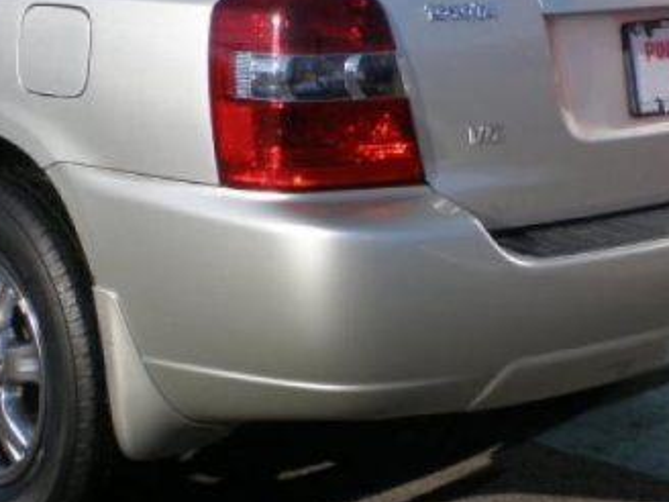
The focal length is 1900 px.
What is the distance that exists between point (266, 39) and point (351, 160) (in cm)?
27

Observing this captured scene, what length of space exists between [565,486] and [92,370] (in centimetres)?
130

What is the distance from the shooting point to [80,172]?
3.73 meters

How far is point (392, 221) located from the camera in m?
3.48

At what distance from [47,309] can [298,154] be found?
27.5 inches

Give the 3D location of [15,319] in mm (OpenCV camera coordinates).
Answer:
(-679, 146, 4030)

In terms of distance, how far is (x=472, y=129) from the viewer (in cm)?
359

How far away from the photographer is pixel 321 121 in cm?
346

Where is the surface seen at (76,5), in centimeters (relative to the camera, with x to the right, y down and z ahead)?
(-51, -49, 375)

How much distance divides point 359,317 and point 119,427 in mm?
641

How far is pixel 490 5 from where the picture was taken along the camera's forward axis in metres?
3.62

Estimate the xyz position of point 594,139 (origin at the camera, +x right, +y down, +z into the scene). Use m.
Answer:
(0.51, -0.22, 3.78)

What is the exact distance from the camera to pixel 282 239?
3428 millimetres

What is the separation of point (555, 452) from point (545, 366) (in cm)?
109

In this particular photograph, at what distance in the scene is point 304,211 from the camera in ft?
11.3

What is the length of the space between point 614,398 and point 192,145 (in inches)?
79.7

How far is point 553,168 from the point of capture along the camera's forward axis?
371 cm

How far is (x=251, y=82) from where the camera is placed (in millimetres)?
3460
